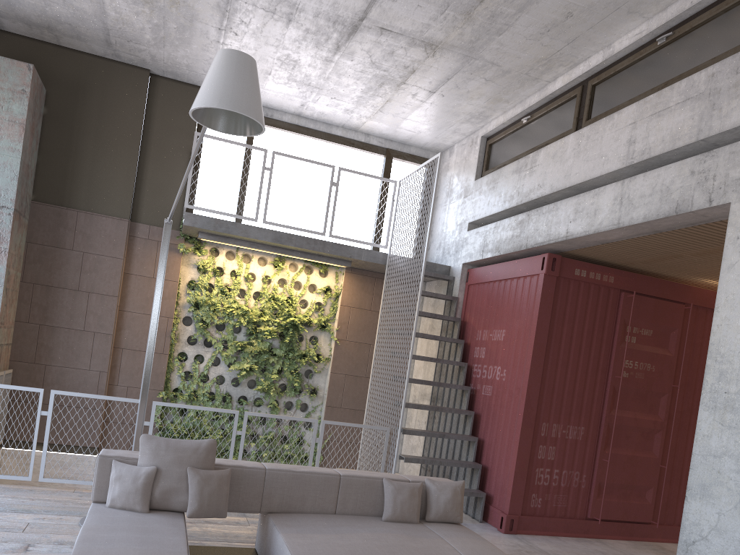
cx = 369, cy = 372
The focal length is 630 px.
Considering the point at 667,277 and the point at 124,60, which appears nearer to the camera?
the point at 667,277

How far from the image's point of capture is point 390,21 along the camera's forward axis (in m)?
6.30

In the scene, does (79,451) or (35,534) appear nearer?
(35,534)

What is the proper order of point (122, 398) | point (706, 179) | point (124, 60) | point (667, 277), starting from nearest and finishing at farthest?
point (706, 179) → point (122, 398) → point (667, 277) → point (124, 60)

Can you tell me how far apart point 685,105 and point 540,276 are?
2.26 m

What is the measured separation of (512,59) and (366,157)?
128 inches

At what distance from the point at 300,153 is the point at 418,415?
4.20m

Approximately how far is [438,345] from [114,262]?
4506 millimetres

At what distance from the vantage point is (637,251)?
21.3 feet

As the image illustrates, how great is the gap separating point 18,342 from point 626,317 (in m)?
7.42

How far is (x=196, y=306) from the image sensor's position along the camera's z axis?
9088mm

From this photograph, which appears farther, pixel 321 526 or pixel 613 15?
pixel 613 15

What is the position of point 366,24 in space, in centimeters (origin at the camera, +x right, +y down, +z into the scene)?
(-4, -353, 643)

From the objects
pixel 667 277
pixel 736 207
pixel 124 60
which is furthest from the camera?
pixel 124 60

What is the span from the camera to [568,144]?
659 centimetres

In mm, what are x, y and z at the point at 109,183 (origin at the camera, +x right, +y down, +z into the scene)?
(-3387, -2467, 8238)

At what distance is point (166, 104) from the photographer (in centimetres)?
851

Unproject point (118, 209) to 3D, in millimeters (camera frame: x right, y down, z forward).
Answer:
(-3294, -2142, 8288)

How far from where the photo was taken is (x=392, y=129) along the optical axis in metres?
9.19

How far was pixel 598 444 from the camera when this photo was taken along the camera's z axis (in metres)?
7.27

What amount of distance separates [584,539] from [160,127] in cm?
750

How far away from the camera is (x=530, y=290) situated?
7.16 meters

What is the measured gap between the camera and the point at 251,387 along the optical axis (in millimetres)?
9398
